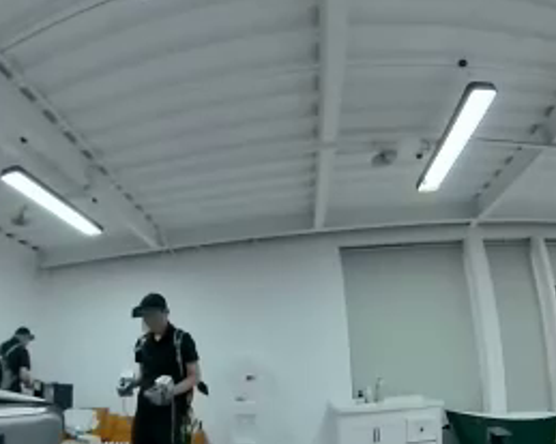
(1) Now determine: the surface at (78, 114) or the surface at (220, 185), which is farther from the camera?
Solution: The surface at (220, 185), by depth.
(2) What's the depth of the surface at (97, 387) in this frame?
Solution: It's roughly 10.2 feet from the lens.
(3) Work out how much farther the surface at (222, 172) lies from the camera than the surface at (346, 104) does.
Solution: Just about 2.0 feet.
